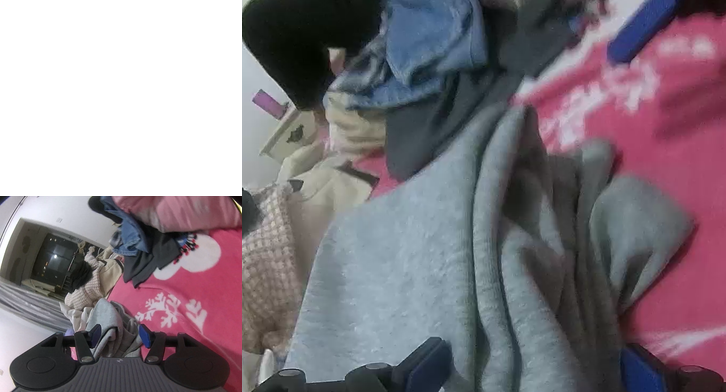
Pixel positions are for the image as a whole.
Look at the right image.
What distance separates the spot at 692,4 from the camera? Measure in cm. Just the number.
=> 17.0
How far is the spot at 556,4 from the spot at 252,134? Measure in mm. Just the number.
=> 1787
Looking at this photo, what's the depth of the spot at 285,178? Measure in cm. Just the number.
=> 58.5
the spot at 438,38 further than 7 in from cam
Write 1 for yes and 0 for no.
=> 1
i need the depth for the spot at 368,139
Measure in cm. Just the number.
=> 49.9
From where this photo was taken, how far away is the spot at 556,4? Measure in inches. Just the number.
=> 5.9
